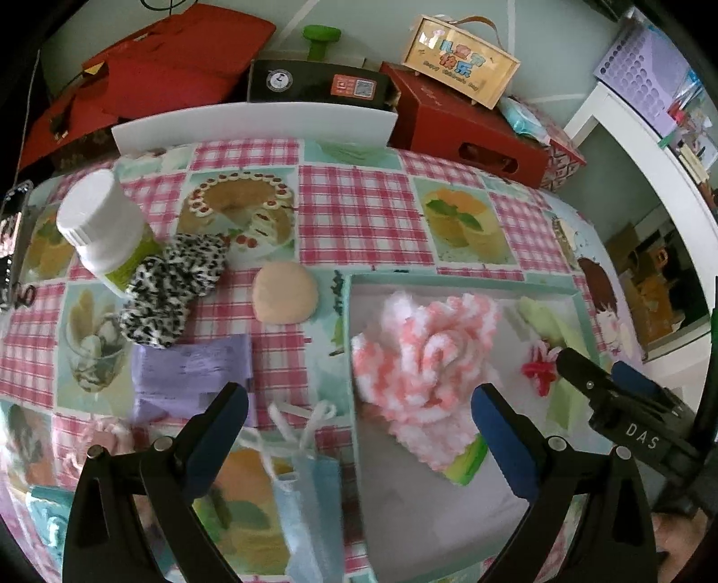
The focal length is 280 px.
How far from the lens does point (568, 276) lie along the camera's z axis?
305 mm

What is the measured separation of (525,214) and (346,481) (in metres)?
0.391

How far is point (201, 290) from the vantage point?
172mm

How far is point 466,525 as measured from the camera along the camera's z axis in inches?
6.19

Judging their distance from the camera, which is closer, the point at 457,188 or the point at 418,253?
the point at 418,253

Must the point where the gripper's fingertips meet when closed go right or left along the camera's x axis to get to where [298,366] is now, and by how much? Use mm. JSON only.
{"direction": "left", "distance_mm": 41}

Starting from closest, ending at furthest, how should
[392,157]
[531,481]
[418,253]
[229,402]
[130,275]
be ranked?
[531,481] < [229,402] < [130,275] < [418,253] < [392,157]

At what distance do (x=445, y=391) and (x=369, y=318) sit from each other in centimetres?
8.1

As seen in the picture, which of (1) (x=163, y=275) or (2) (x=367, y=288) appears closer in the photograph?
(1) (x=163, y=275)

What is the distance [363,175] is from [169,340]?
0.241 m

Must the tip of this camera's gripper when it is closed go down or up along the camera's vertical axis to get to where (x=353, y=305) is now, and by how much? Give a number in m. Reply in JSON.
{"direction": "up", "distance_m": 0.037}

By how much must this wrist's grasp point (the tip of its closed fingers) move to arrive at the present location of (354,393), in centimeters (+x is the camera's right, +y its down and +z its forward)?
(-0.2, 1.7, 3.3)

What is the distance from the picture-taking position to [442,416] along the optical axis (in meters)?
0.151

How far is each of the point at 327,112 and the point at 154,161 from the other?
0.218m

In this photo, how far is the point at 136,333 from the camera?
0.455 ft

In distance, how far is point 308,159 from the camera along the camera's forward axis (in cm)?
26.1

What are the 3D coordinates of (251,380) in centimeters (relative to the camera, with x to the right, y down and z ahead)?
(-7.1, 4.9, 17.3)

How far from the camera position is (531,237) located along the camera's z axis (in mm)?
310

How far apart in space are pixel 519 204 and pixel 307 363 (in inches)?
14.21

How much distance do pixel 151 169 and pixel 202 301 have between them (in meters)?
0.189

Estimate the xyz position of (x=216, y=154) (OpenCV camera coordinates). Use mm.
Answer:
(-155, -168, 238)

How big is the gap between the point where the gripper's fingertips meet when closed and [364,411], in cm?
4.9

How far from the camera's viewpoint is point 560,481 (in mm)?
46

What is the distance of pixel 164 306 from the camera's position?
0.514 ft

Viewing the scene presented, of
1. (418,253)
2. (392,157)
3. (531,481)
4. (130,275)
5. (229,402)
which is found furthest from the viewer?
(392,157)

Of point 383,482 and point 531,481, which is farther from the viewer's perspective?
point 383,482

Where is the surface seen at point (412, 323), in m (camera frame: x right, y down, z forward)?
(0.030, 0.008, 0.151)
